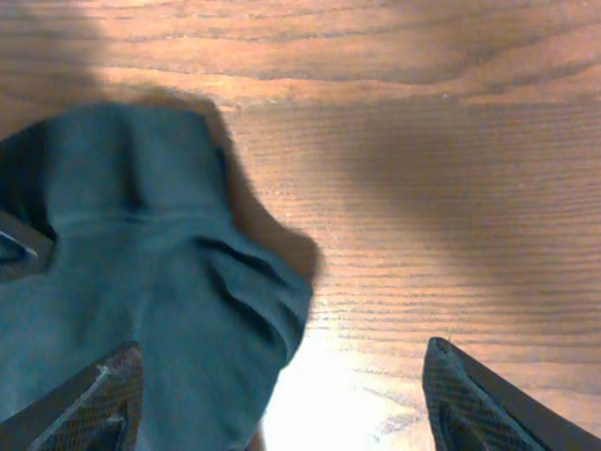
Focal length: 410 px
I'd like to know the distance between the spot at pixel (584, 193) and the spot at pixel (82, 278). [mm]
296 mm

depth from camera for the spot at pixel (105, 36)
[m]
0.266 m

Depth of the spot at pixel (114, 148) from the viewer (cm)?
24.5 cm

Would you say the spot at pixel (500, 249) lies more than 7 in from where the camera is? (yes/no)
Yes

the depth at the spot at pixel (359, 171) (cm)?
24.6 cm

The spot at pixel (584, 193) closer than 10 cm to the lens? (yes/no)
No

